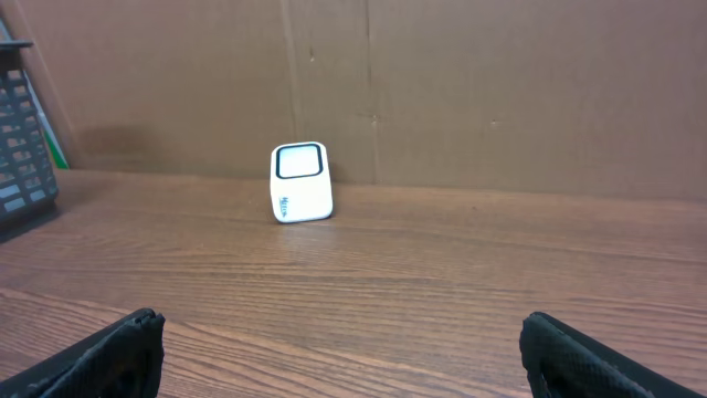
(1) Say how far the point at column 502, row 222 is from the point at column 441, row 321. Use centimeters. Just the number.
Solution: 21.9
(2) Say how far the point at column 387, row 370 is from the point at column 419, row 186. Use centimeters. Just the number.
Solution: 38.8
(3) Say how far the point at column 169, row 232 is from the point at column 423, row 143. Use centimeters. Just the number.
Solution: 43.0
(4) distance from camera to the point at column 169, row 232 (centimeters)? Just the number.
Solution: 54.6
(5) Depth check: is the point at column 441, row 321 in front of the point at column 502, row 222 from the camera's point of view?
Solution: Yes.
